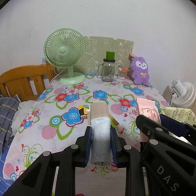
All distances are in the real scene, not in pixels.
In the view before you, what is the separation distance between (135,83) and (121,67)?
15.6 cm

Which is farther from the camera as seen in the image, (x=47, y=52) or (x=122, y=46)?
(x=122, y=46)

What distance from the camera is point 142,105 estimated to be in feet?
0.437

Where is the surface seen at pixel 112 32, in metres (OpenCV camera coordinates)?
(0.098, -0.457, 0.516)

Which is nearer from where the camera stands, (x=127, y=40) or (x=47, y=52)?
(x=47, y=52)

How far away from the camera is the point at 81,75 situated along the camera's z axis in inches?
23.39

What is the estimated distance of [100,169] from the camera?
0.581 feet

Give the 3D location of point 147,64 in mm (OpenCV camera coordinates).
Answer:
(358, -250, 585)

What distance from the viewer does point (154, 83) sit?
0.739 metres

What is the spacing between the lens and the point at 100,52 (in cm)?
60.4

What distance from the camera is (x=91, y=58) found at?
626 millimetres

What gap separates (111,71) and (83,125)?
1.223ft

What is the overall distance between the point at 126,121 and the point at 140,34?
0.626 m

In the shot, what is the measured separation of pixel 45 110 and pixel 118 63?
575mm

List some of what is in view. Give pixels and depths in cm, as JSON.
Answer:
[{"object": "brown cardboard tube", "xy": [100, 136], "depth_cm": 10.7}]

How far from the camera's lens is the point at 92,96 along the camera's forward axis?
1.414 ft

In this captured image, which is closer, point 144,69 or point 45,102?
point 45,102

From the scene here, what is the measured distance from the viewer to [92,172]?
16.8 cm
